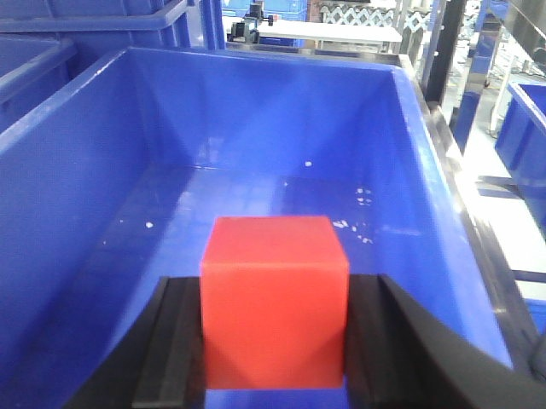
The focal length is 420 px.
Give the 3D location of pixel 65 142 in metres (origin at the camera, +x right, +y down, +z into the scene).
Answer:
(-0.198, -0.046, 0.406)

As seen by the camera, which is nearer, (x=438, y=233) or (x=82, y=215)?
(x=438, y=233)

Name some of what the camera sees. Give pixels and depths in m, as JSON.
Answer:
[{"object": "red block", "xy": [275, 302], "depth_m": 0.099}]

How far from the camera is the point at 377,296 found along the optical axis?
103 millimetres

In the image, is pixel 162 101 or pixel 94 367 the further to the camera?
pixel 162 101

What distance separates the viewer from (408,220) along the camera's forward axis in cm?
35.1

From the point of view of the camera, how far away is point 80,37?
0.541m

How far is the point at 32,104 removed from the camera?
18.76 inches

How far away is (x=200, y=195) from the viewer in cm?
56.1

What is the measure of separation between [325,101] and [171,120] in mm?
209

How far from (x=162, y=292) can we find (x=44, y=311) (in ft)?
1.166

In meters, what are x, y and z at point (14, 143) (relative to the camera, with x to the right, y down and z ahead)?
(-0.206, -0.038, 0.339)

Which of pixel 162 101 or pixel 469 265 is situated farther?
pixel 162 101

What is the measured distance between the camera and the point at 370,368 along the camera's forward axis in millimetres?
81

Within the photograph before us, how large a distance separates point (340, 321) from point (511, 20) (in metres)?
0.795

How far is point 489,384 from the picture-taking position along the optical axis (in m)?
0.065

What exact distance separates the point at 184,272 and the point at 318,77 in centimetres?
28.0

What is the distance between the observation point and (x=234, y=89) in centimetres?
54.0
